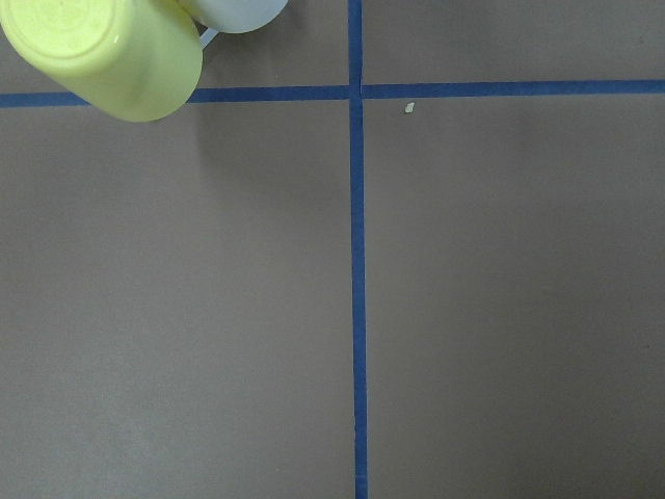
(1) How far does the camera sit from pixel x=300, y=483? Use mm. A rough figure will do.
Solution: 393 millimeters
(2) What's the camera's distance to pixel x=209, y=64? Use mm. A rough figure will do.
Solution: 349 millimeters
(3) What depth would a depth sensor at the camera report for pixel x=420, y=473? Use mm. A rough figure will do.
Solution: 390 millimeters
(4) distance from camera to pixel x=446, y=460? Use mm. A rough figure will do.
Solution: 389 millimeters
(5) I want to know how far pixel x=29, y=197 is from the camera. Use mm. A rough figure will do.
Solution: 364 millimeters
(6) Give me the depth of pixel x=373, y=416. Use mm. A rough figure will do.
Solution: 384 millimeters
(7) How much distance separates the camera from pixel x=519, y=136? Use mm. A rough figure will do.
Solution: 353 millimeters
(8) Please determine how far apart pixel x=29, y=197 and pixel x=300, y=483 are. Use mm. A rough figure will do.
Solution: 308 millimeters
